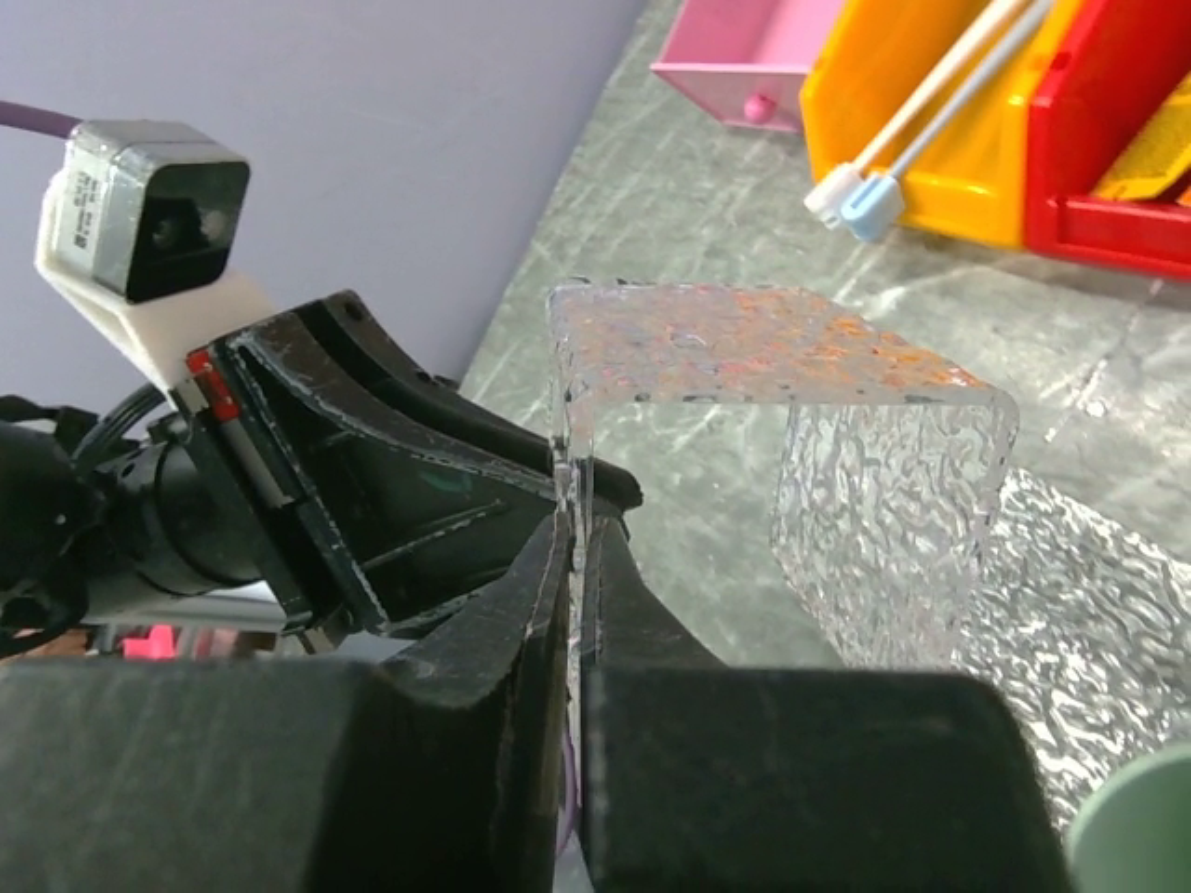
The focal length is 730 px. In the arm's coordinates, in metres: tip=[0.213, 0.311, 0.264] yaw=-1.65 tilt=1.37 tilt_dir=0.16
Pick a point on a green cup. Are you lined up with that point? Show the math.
Green cup: pixel (1130, 832)
Spot straight below the gripper: (1055, 636)
Gap right in the picture ≈ 0.045 m
Gap up in the picture ≈ -0.061 m
Picture right, in the arm's axes = (cos(yaw), sin(yaw)) = (cos(-1.65), sin(-1.65)) = (-0.079, -0.997)
Picture up, in the arm's axes = (-sin(yaw), cos(yaw)) = (0.997, -0.079)
Move = gap right × picture right + gap up × picture up = 0.045 × (-0.079, -0.997) + (-0.061) × (0.997, -0.079) = (-0.064, -0.040) m
New position = tip + move = (0.213, 0.311) + (-0.064, -0.040) = (0.149, 0.271) m
Length of the move = √((-0.064)² + (-0.040)²) = 0.075 m
Lined up (within 0.02 m)? 0.075 ≥ 0.02, so no
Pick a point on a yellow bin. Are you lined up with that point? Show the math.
Yellow bin: pixel (964, 185)
Spot straight below the gripper: (1055, 636)
Gap right in the picture ≈ 0.020 m, ignoring height (the point only appears left of the landing spot because of the viewpoint)
Gap up in the picture ≈ 0.194 m
Picture right, in the arm's axes = (cos(yaw), sin(yaw)) = (cos(-1.65), sin(-1.65)) = (-0.079, -0.997)
Picture up, in the arm's axes = (-sin(yaw), cos(yaw)) = (0.997, -0.079)
Move = gap right × picture right + gap up × picture up = 0.020 × (-0.079, -0.997) + 0.194 × (0.997, -0.079) = (0.192, -0.035) m
New position = tip + move = (0.213, 0.311) + (0.192, -0.035) = (0.405, 0.276) m
Length of the move = √(0.192² + (-0.035)²) = 0.195 m
Lined up (within 0.02 m)? 0.195 ≥ 0.02, so no
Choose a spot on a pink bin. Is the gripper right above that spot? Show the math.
Pink bin: pixel (758, 73)
Spot straight below the gripper: (1055, 636)
Gap right in the picture ≈ -0.061 m
Gap up in the picture ≈ 0.307 m
Picture right, in the arm's axes = (cos(yaw), sin(yaw)) = (cos(-1.65), sin(-1.65)) = (-0.079, -0.997)
Picture up, in the arm's axes = (-sin(yaw), cos(yaw)) = (0.997, -0.079)
Move = gap right × picture right + gap up × picture up = -0.061 × (-0.079, -0.997) + 0.307 × (0.997, -0.079) = (0.311, 0.037) m
New position = tip + move = (0.213, 0.311) + (0.311, 0.037) = (0.524, 0.348) m
Length of the move = √(0.311² + 0.037²) = 0.313 m
Lined up (within 0.02 m)? 0.313 ≥ 0.02, so no
